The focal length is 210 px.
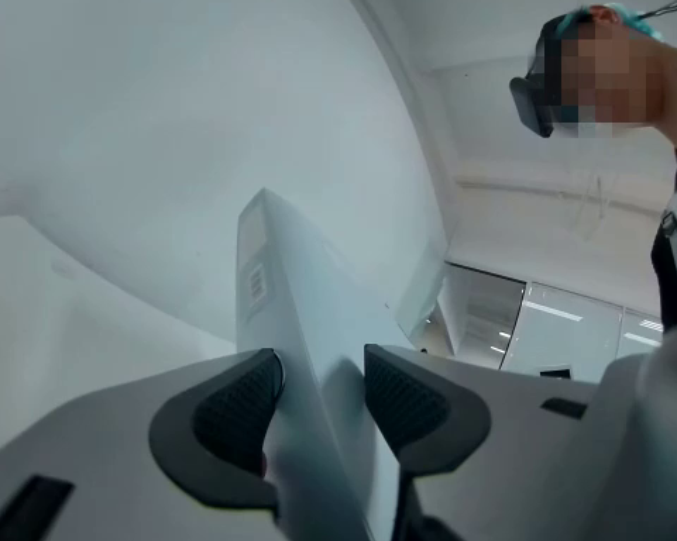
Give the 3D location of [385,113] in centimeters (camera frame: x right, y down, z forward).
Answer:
(30.0, -93.6, 107.5)

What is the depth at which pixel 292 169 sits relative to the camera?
2.573 ft

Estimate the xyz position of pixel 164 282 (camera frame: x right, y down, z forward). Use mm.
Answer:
(-561, 51, 568)

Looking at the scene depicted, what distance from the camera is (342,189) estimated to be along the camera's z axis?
995mm

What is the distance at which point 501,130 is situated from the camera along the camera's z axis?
5.491 ft

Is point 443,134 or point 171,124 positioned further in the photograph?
point 443,134

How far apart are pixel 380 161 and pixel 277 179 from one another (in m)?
0.68

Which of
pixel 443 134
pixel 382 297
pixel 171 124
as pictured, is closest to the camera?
pixel 171 124

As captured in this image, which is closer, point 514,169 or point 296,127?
point 296,127

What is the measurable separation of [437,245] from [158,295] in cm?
220.8

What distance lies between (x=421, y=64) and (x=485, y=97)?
0.72 meters

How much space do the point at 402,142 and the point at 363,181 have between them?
0.51 m

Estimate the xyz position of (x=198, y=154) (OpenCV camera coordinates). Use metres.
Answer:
(-0.444, -0.364, 0.533)

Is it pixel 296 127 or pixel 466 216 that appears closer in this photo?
pixel 296 127

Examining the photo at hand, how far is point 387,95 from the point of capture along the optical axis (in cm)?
104.6

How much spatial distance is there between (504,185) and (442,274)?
1.42 m

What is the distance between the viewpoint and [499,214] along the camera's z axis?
7.135ft

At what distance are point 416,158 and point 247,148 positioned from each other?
127.0 centimetres

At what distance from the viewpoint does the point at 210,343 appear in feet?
2.02

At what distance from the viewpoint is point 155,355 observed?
437mm

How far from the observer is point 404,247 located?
1.56 metres

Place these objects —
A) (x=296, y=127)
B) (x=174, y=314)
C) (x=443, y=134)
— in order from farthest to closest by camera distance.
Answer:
(x=443, y=134)
(x=296, y=127)
(x=174, y=314)

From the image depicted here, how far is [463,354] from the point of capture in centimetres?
589.1
